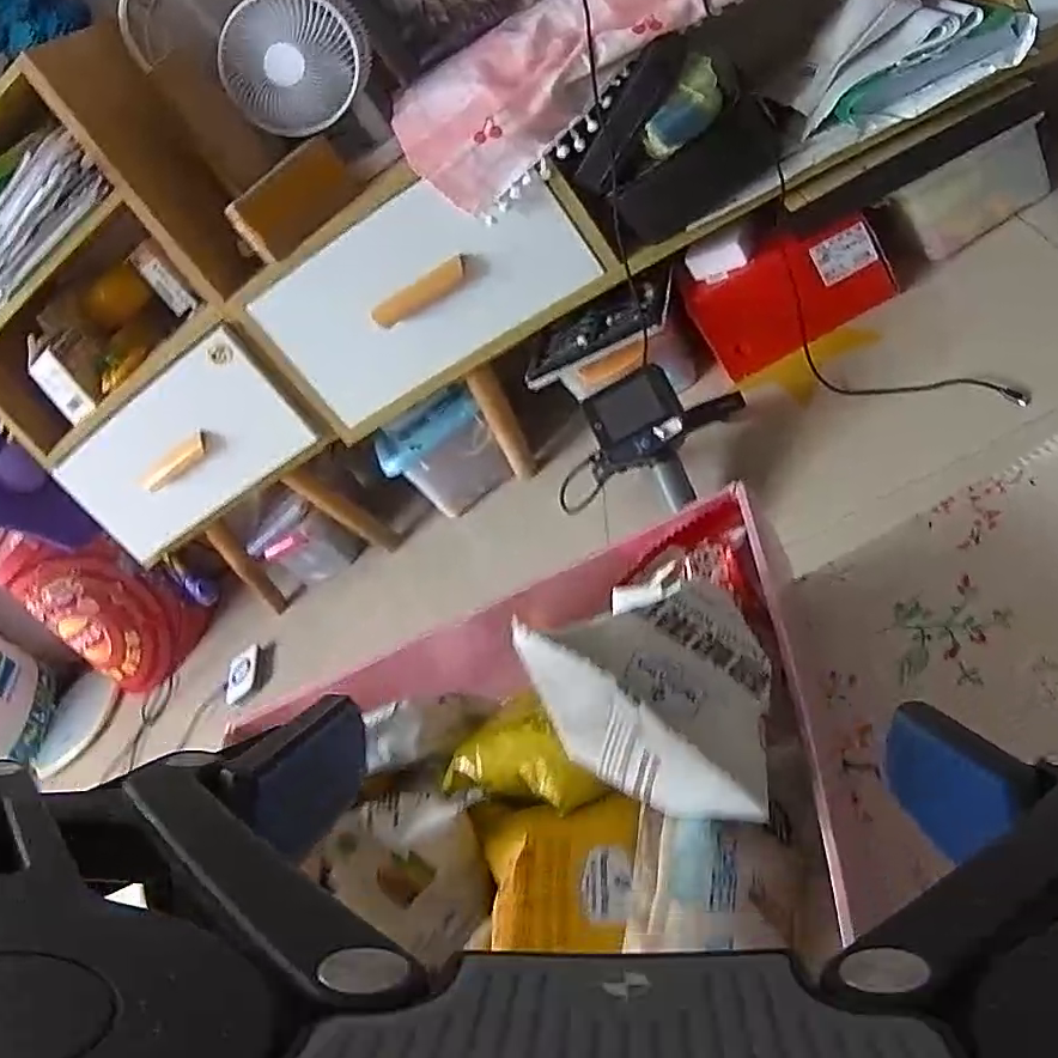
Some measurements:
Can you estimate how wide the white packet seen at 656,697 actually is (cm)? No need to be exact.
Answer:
6 cm
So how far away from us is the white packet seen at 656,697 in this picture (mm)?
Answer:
202 mm
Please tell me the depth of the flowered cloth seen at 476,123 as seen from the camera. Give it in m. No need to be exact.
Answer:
0.83 m
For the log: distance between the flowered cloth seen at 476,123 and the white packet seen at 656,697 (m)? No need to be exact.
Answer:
0.77 m
